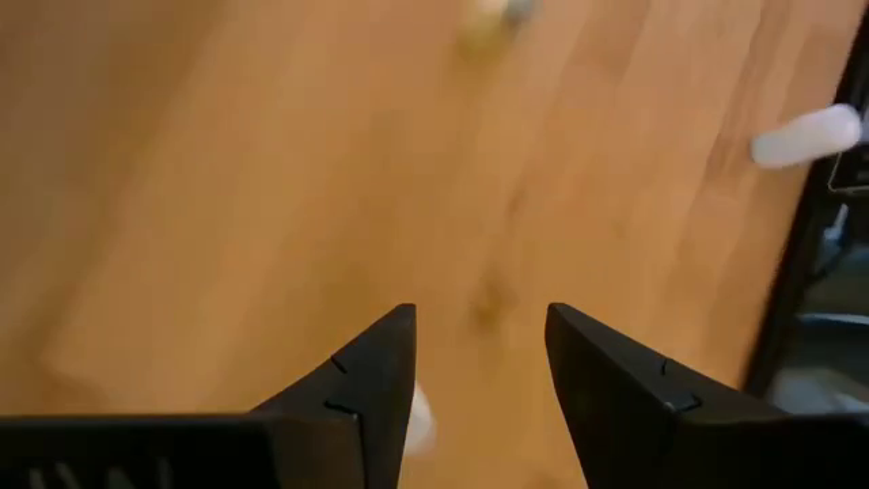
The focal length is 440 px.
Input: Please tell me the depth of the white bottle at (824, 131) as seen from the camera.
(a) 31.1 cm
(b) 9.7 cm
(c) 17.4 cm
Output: (a)
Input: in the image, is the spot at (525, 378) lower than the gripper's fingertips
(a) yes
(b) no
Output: (a)
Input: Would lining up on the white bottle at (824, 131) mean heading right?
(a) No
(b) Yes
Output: (b)
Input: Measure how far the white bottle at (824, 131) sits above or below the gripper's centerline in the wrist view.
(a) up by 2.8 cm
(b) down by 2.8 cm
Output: (a)
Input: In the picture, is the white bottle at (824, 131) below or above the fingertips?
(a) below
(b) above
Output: (b)
